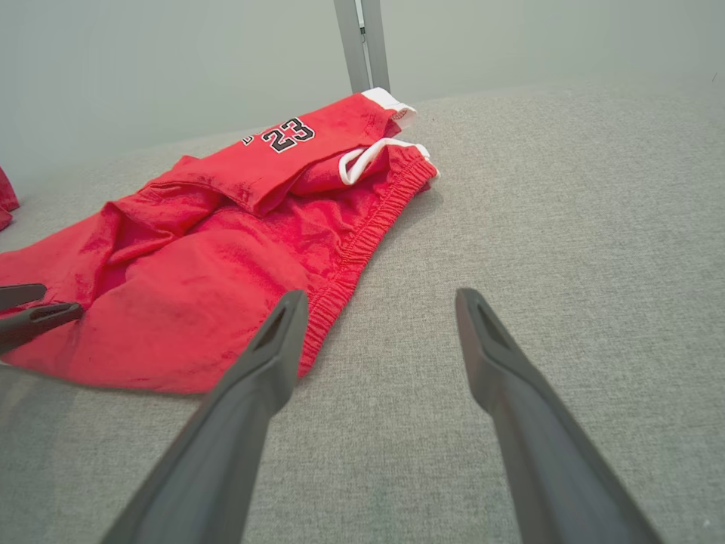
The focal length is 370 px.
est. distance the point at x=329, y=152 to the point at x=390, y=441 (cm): 19.2
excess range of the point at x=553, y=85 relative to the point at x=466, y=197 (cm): 14.8
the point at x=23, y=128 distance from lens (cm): 80.0
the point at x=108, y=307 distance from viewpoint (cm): 22.2
